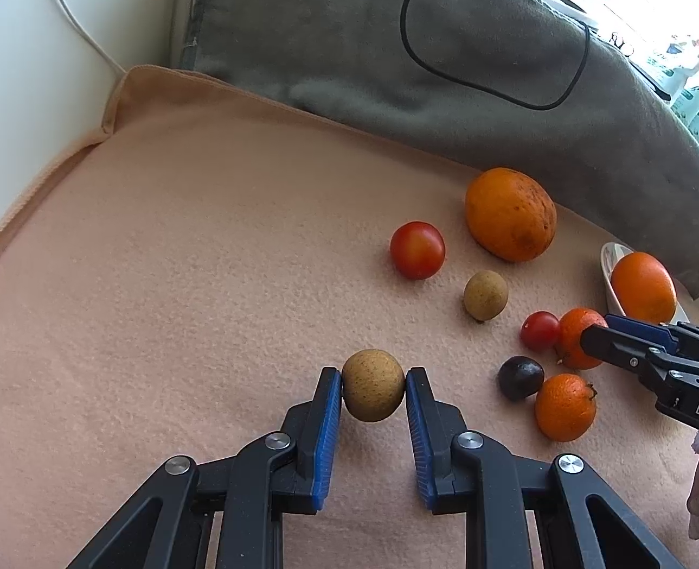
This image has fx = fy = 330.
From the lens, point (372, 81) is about 24.0 cm away.
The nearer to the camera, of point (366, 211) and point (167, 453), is point (167, 453).
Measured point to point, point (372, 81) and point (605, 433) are 31.5 cm apart.
